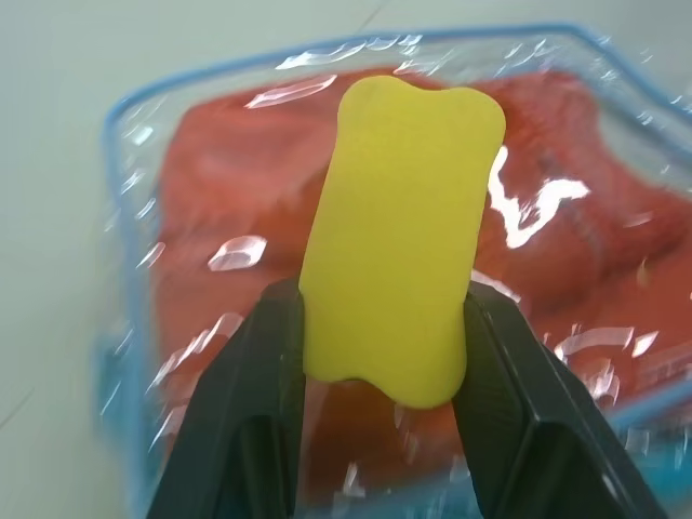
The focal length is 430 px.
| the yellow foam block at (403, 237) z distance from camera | 0.087 m |
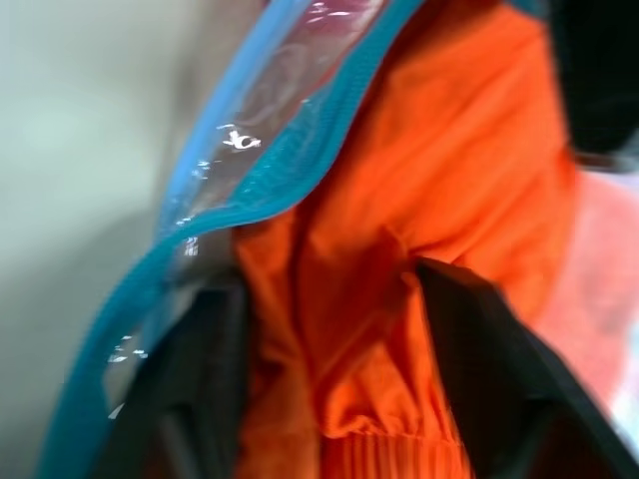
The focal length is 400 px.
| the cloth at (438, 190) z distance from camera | 0.105 m |
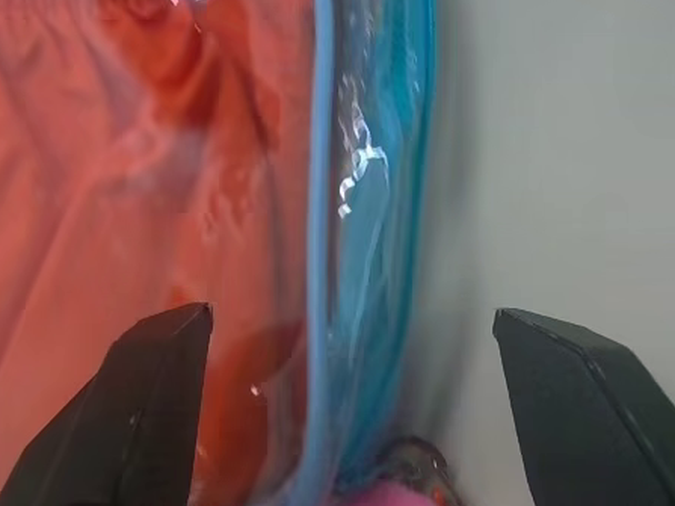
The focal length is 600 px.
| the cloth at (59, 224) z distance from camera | 0.139 m |
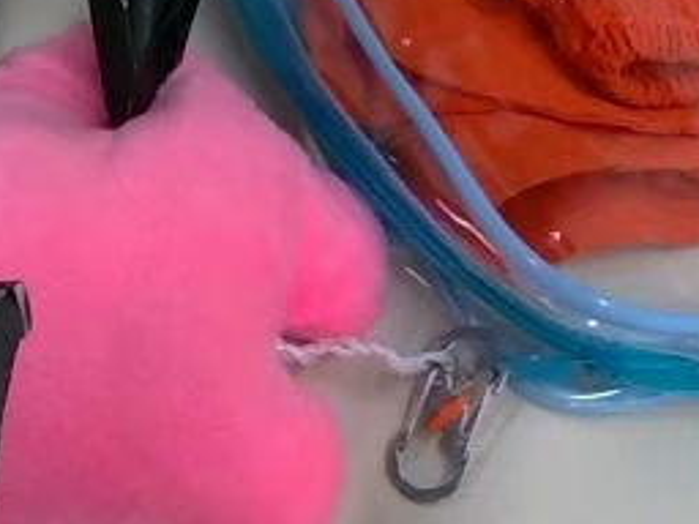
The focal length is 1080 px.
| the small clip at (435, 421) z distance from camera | 0.213 m |
